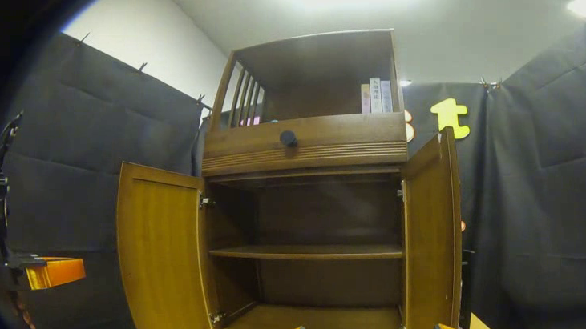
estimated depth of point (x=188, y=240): 62 cm
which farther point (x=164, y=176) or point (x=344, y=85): point (x=344, y=85)
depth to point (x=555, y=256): 43 cm
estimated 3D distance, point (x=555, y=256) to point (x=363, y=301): 73 cm
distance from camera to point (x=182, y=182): 64 cm
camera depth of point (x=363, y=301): 80 cm
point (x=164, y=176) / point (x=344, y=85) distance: 78 cm
